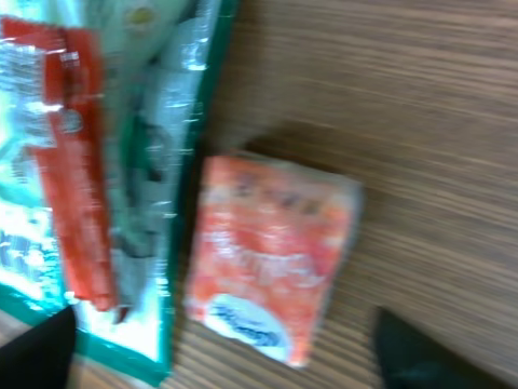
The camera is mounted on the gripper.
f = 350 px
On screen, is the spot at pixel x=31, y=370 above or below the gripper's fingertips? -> Below
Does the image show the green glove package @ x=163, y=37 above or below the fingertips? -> Above
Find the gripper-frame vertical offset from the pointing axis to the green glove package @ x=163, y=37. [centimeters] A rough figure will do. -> 7 cm up
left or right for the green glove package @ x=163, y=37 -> Left
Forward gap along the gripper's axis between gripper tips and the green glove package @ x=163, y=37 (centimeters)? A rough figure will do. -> 7 cm
